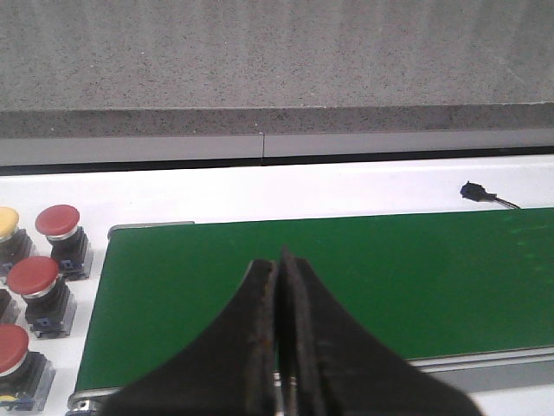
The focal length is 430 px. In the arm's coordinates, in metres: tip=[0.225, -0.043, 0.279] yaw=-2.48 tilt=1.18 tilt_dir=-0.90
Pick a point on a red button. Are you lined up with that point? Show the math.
Red button: pixel (56, 220)
Going straight down, the gripper lands: below the picture
Gap right in the picture ≈ -0.202 m
Gap up in the picture ≈ 0.211 m
Picture right, in the arm's axes = (cos(yaw), sin(yaw)) = (cos(-2.48), sin(-2.48)) = (-0.789, -0.614)
Picture up, in the arm's axes = (-sin(yaw), cos(yaw)) = (0.614, -0.789)
Move = gap right × picture right + gap up × picture up = -0.202 × (-0.789, -0.614) + 0.211 × (0.614, -0.789) = (0.289, -0.042) m
Goal = tip + move = (0.225, -0.043) + (0.289, -0.042) = (0.514, -0.085) m
Length of the move = √(0.289² + (-0.042)²) = 0.292 m
Lined up (within 0.02 m)? 0.292 ≥ 0.02, so no
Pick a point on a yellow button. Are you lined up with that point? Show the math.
Yellow button: pixel (9, 216)
Going straight down, the gripper lands: below the picture
Gap right in the picture ≈ -0.248 m
Gap up in the picture ≈ 0.214 m
Picture right, in the arm's axes = (cos(yaw), sin(yaw)) = (cos(-2.48), sin(-2.48)) = (-0.789, -0.614)
Picture up, in the arm's axes = (-sin(yaw), cos(yaw)) = (0.614, -0.789)
Move = gap right × picture right + gap up × picture up = -0.248 × (-0.789, -0.614) + 0.214 × (0.614, -0.789) = (0.327, -0.017) m
Goal = tip + move = (0.225, -0.043) + (0.327, -0.017) = (0.552, -0.060) m
Length of the move = √(0.327² + (-0.017)²) = 0.327 m
Lined up (within 0.02 m)? 0.327 ≥ 0.02, so no
